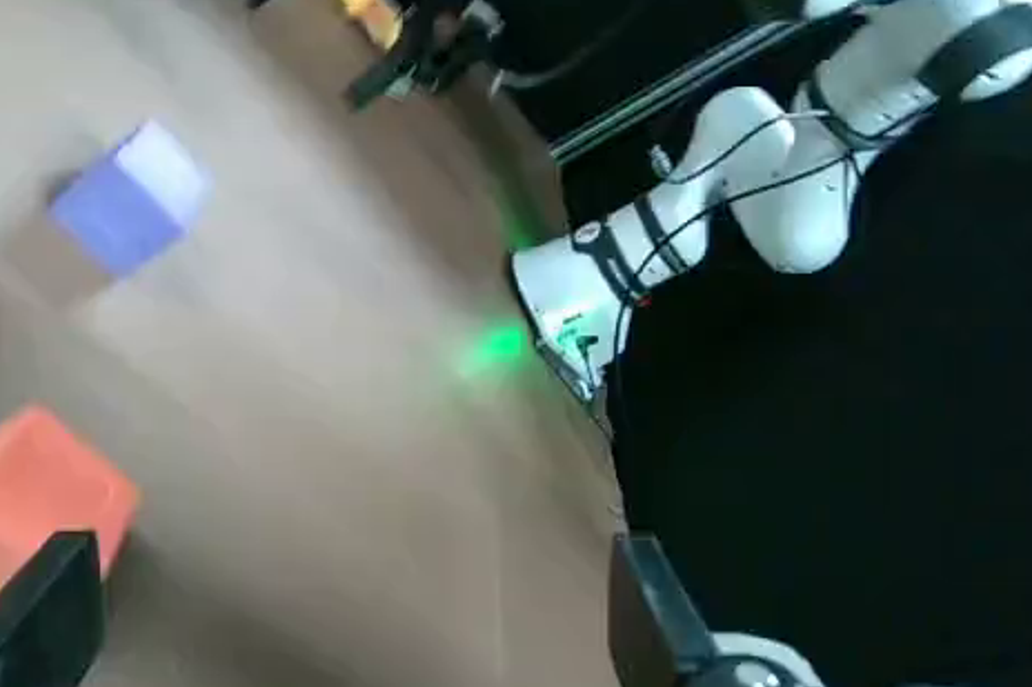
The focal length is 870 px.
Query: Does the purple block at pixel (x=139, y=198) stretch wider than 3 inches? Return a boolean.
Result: False
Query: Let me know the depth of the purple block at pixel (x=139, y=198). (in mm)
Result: About 487 millimetres.
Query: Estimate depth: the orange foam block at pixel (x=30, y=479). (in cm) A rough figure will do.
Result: 34 centimetres from the camera.
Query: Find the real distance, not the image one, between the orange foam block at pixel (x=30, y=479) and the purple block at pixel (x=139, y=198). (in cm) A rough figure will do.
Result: Straight line: 19 centimetres.
